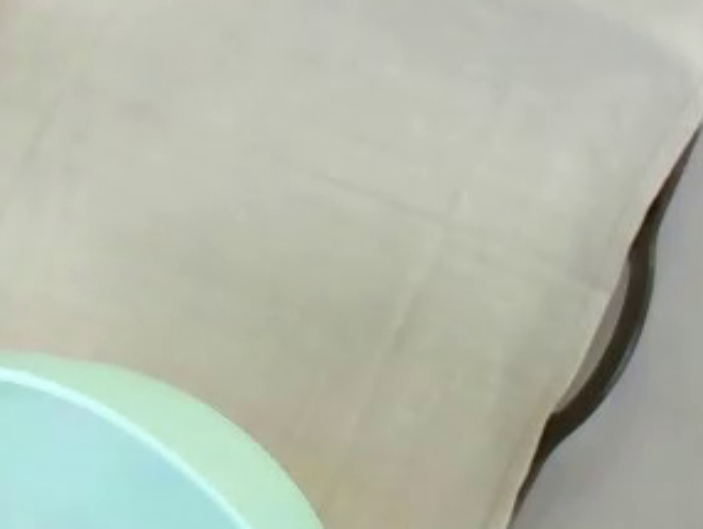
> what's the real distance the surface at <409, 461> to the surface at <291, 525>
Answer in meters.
0.316 m
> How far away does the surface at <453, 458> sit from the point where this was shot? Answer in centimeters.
42.7 cm
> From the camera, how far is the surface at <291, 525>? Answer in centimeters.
12.2 cm
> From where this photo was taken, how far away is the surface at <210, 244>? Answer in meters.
0.452 m
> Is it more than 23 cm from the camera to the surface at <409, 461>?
Yes
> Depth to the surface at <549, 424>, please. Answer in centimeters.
40.9 cm
